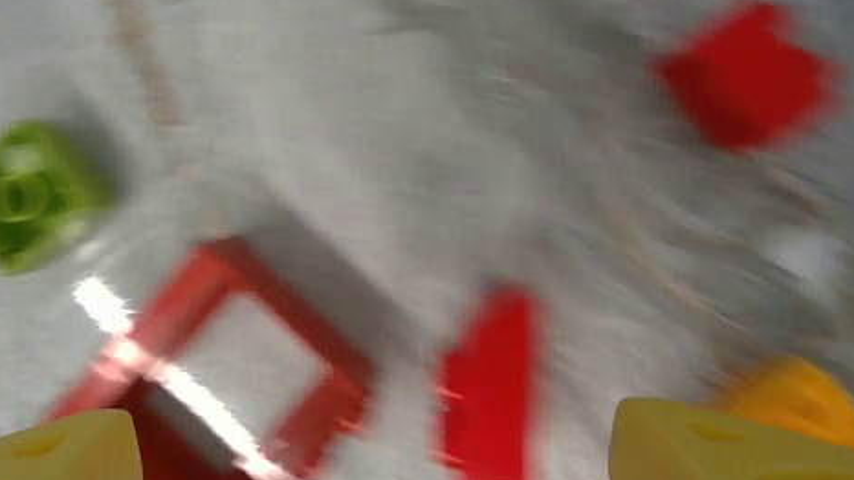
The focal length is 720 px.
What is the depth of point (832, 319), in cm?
19.4
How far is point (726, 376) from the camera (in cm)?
19.7
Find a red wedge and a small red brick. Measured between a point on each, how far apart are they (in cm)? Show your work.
Red wedge: at (492, 389), depth ≈ 17.2 cm
Small red brick: at (744, 70), depth ≈ 16.9 cm
Gap in the image plane ≈ 9.7 cm
Depth gap = 17.2 − 16.9 = 0.3 cm
Total distance = √(gap in the image plane² + depth gap²) = √(9.7² + 0.3²) = 9.7 cm
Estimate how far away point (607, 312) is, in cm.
20.0
